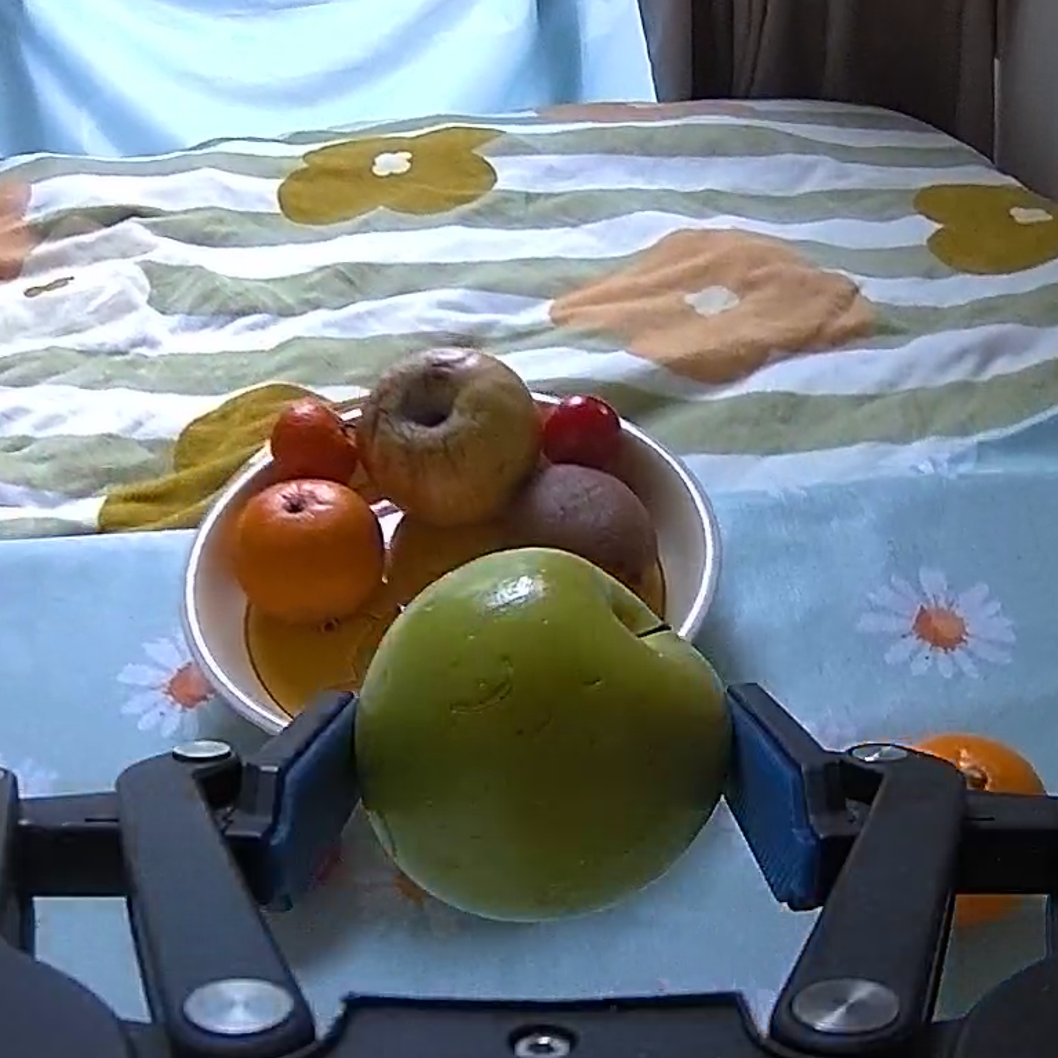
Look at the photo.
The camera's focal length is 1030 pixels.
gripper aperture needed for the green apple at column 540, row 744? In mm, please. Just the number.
48
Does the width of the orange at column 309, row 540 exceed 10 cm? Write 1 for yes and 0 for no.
0
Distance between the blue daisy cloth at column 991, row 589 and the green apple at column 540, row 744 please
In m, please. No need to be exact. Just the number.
0.32
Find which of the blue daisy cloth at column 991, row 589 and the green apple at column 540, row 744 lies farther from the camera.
blue daisy cloth
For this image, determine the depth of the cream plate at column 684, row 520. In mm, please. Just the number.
384
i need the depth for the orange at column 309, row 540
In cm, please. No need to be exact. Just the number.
36
